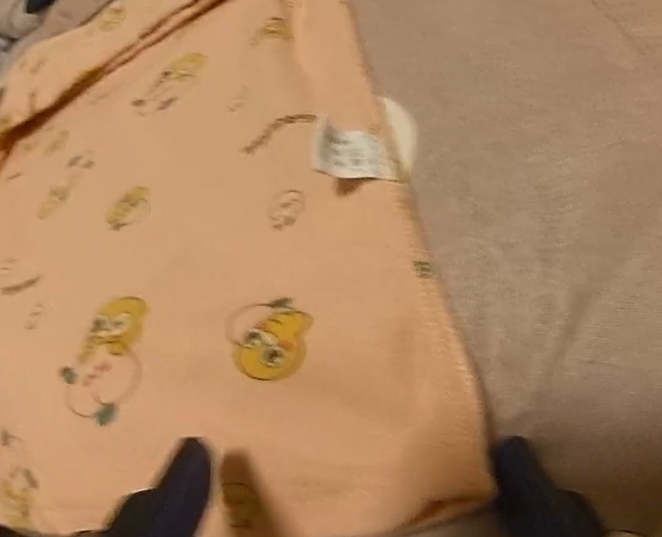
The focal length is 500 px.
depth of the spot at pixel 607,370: 9.4 cm
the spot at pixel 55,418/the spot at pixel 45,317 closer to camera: the spot at pixel 55,418
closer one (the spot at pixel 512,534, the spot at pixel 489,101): the spot at pixel 512,534
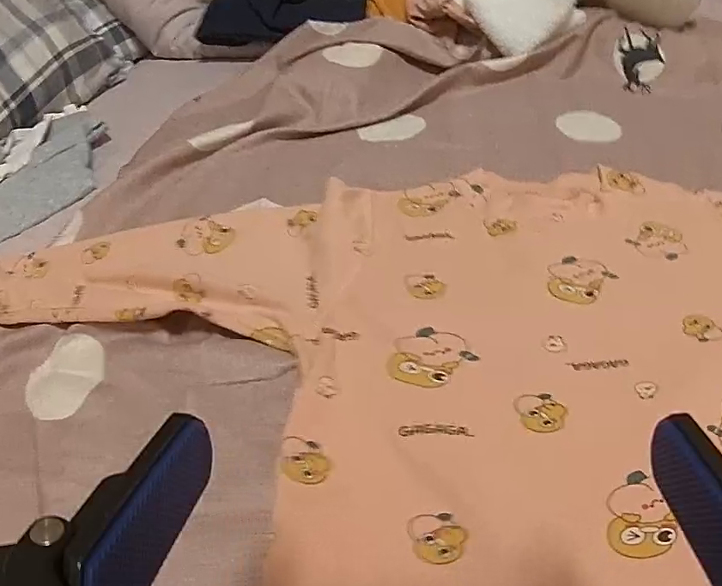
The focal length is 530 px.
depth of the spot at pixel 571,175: 39.7 cm
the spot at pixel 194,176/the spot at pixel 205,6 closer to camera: the spot at pixel 194,176
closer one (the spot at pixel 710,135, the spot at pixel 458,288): the spot at pixel 458,288
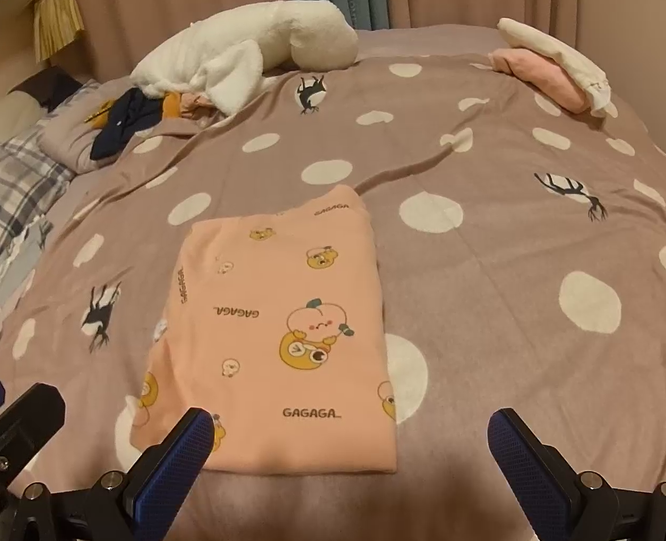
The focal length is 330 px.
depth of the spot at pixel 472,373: 19.7 cm
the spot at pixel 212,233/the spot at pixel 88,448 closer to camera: the spot at pixel 88,448
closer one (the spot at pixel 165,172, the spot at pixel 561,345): the spot at pixel 561,345
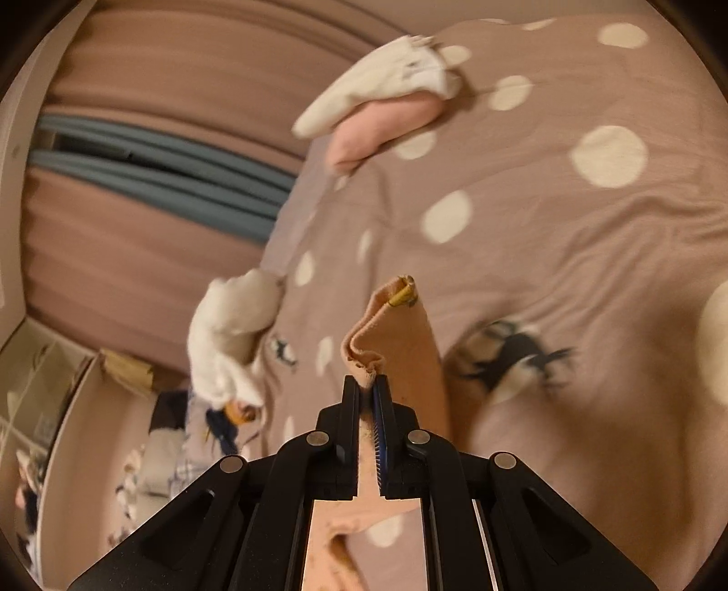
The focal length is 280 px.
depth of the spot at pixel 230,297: 53.9 cm
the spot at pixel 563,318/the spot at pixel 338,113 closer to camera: the spot at pixel 563,318
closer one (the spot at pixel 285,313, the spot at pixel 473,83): the spot at pixel 473,83
